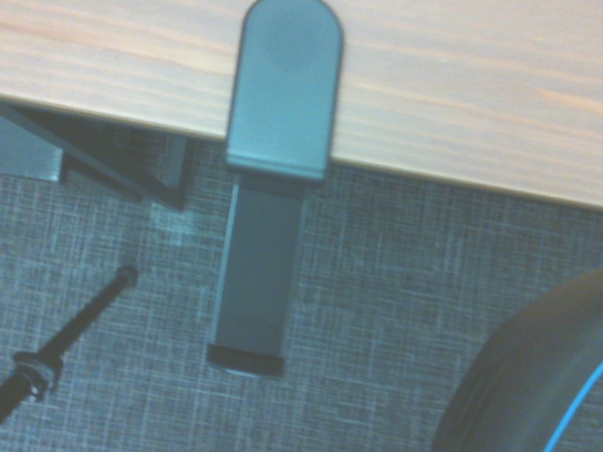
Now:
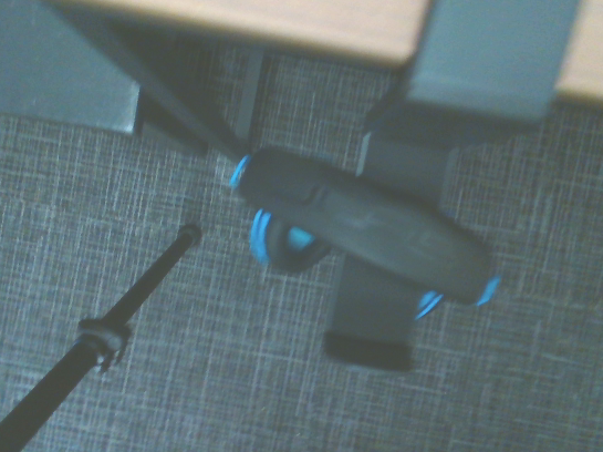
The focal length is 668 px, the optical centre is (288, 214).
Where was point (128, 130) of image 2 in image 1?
[54, 179]
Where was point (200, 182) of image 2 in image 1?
[136, 226]
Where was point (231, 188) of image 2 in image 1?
[166, 232]
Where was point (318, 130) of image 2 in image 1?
hidden
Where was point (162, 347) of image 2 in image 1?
[101, 385]
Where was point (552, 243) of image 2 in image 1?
[466, 282]
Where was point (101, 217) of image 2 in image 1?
[39, 259]
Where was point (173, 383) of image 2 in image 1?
[109, 421]
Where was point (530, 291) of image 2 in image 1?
[447, 327]
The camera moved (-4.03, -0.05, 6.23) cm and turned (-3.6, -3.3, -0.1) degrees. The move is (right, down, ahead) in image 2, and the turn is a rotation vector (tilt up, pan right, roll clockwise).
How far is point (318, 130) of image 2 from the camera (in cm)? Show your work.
In image 1: hidden, so can't triangulate
Estimated depth ≈ 94.2 cm
